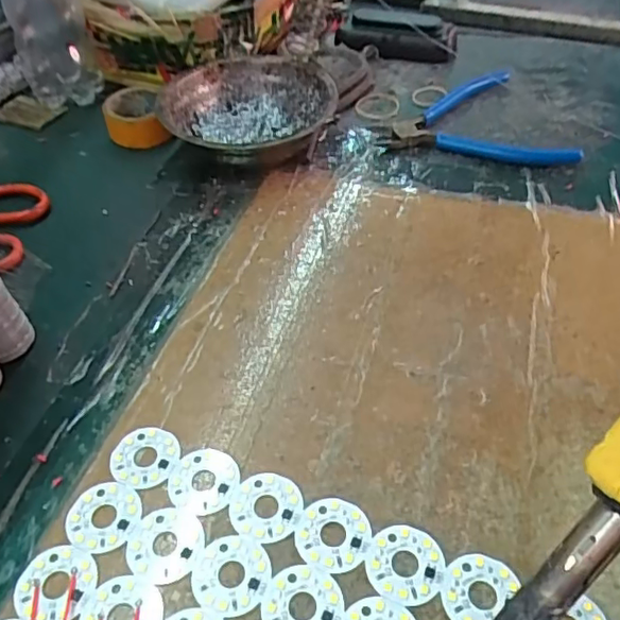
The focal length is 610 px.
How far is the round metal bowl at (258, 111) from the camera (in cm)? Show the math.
Edge pixels: (157, 115), (338, 94)
Real span across the line of sight ≈ 13.6 cm
Span in the image = √((338 - 157)² + (115 - 94)²) = 182 px
Depth = focal length · real span / span in the image = 610 · 13.6 / 182 = 45.6 cm
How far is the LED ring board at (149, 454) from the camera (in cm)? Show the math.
Edge pixels: (109, 458), (179, 458)
Real span across the line of sight ≈ 3.2 cm
Span in the image = 179 - 109 = 70 px
Depth = focal length · real span / span in the image = 610 · 3.2 / 70 = 27.9 cm
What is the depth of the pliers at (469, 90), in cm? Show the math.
Edge pixels: (391, 127), (582, 151)
Real span across the line of sight ≈ 15.2 cm
Span in the image = √((582 - 391)² + (151 - 127)²) = 193 px
Depth = focal length · real span / span in the image = 610 · 15.2 / 193 = 48.0 cm
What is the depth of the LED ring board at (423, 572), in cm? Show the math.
Edge pixels: (406, 524), (406, 607)
Real span across the line of sight ≈ 3.2 cm
Span in the image = 607 - 524 = 83 px
Depth = focal length · real span / span in the image = 610 · 3.2 / 83 = 23.5 cm
